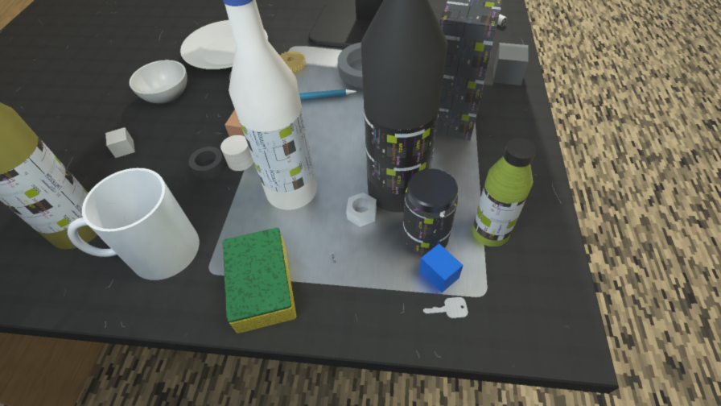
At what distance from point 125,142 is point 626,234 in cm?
156.5

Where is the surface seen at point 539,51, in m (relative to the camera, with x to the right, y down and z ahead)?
(0.922, -0.781, 2.170)

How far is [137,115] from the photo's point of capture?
73.9 centimetres

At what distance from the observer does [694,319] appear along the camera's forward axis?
1.298 m

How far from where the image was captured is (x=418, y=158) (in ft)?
1.665

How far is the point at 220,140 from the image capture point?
0.692 meters

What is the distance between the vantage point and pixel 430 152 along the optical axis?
0.522 metres

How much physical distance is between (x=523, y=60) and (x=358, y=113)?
0.951ft

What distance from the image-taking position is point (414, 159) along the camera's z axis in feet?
1.663

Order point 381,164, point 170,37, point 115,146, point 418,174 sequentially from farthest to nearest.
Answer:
point 170,37
point 115,146
point 381,164
point 418,174

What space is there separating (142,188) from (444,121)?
436 mm

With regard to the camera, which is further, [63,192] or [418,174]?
[63,192]

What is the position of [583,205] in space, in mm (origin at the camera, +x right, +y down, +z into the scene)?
(834, 8, 1575)

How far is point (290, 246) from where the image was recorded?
0.562m

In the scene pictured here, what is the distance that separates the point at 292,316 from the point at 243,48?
29.6 cm

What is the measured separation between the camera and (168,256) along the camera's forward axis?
1.693ft

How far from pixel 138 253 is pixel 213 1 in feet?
2.359

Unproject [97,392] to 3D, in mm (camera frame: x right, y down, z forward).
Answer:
(-775, 559, 1244)

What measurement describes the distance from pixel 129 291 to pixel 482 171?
0.508m

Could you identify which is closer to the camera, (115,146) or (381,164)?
(381,164)

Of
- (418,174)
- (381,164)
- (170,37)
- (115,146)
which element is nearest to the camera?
(418,174)

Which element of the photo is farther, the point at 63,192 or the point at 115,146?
the point at 115,146

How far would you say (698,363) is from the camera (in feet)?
4.002
